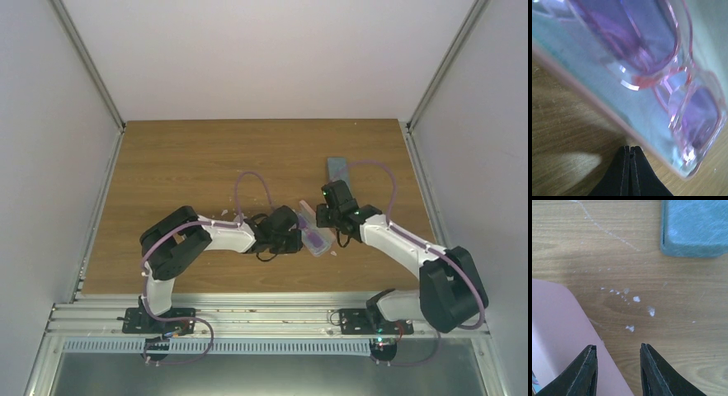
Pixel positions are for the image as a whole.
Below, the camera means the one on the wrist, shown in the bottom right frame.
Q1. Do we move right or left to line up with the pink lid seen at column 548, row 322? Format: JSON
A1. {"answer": "left"}

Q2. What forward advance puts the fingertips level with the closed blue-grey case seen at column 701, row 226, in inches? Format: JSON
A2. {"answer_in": 3.3}

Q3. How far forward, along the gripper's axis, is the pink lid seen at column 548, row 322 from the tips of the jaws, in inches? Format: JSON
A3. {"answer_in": 0.6}

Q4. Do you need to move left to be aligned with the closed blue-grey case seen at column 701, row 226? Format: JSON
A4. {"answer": false}

